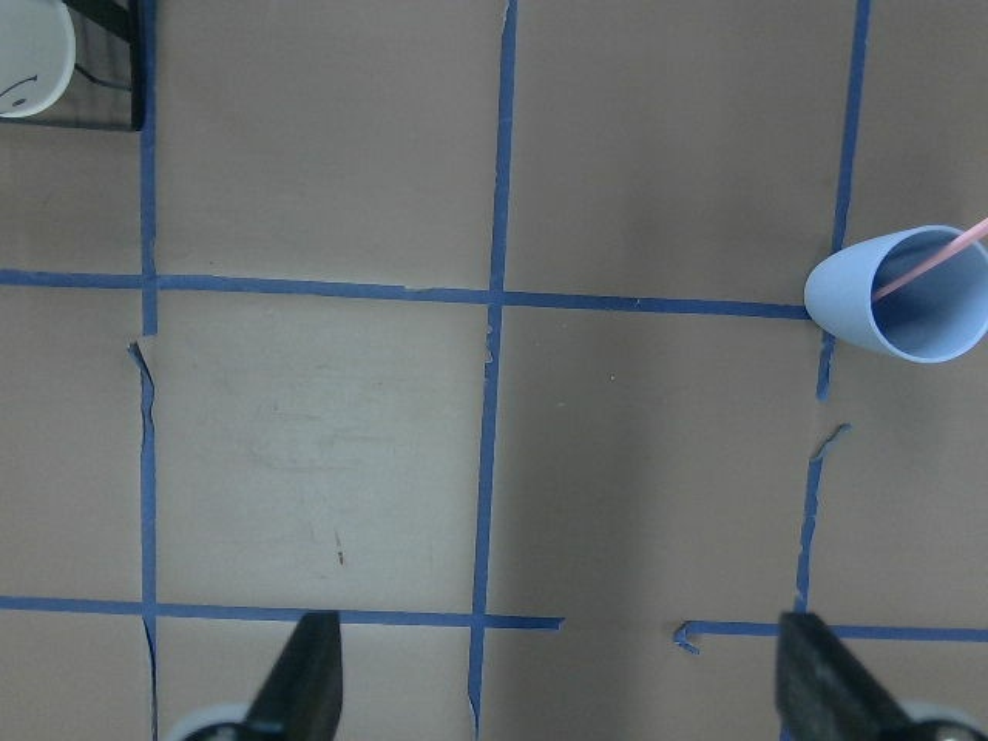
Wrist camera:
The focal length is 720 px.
The distance from the gripper fingertips to the cup at <928, 323> is what (millimetres)? Number only.
=> 409
